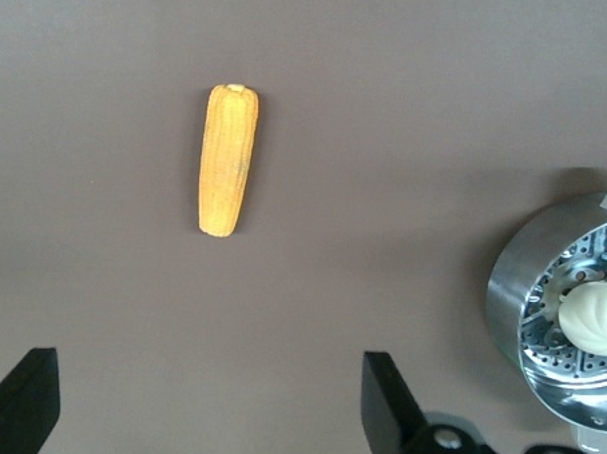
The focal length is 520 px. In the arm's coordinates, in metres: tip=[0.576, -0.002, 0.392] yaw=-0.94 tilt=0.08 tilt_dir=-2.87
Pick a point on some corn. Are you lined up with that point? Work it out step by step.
Corn: pixel (229, 160)
Spot straight below the gripper: (244, 168)
Gap right in the picture ~ -0.014 m
Gap up in the picture ~ 0.009 m
Picture right, in the arm's axes = (cos(yaw), sin(yaw)) = (cos(-0.94), sin(-0.94)) = (0.590, -0.808)
Picture up, in the arm's axes = (-sin(yaw), cos(yaw)) = (0.808, 0.590)
Move = gap right * picture right + gap up * picture up = -0.014 * (0.590, -0.808) + 0.009 * (0.808, 0.590) = (-0.001, 0.017) m
New position = tip + move = (0.576, -0.002) + (-0.001, 0.017) = (0.575, 0.015) m
Distance to move = sqrt((-0.001)**2 + 0.017**2) = 0.017 m
Lined up (within 0.02 m)? 0.017 < 0.02, so yes
